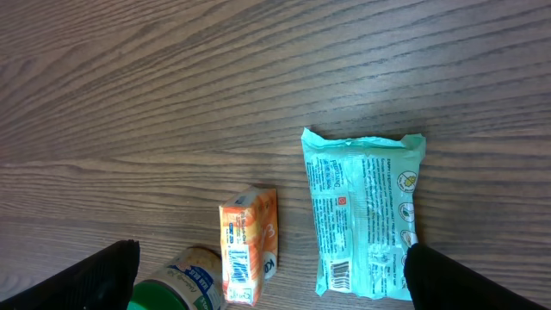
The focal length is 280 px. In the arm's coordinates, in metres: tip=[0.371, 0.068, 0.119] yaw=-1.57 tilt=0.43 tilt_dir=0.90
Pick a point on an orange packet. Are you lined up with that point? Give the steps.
Orange packet: pixel (250, 210)
Where the gripper would land: (324, 182)
Gap right in the image ≈ -0.045 m
Gap up in the image ≈ -0.019 m
Image right, in the arm's axes = (cos(yaw), sin(yaw)) = (cos(-1.57), sin(-1.57)) = (0.001, -1.000)
Image up, in the arm's axes = (-sin(yaw), cos(yaw)) = (1.000, 0.001)
Move = gap right · image right + gap up · image up = -0.045 · (0.001, -1.000) + (-0.019) · (1.000, 0.001) = (-0.019, 0.045) m
Target = tip + move = (0.371, 0.068) + (-0.019, 0.045) = (0.352, 0.113) m
Distance to move = √((-0.019)² + 0.045²) = 0.049 m
Lined up (within 0.02 m)? 0.049 ≥ 0.02, so no
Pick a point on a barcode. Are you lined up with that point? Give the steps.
Barcode: pixel (339, 268)
Where the gripper would land: (324, 182)
Gap right in the image ≈ 0.013 m
Gap up in the image ≈ -0.063 m
Image right, in the arm's axes = (cos(yaw), sin(yaw)) = (cos(-1.57), sin(-1.57)) = (0.001, -1.000)
Image up, in the arm's axes = (-sin(yaw), cos(yaw)) = (1.000, 0.001)
Move = gap right · image right + gap up · image up = 0.013 · (0.001, -1.000) + (-0.063) · (1.000, 0.001) = (-0.063, -0.013) m
Target = tip + move = (0.371, 0.068) + (-0.063, -0.013) = (0.308, 0.055) m
Distance to move = √((-0.063)² + (-0.013)²) = 0.064 m
Lined up (within 0.02 m)? 0.064 ≥ 0.02, so no
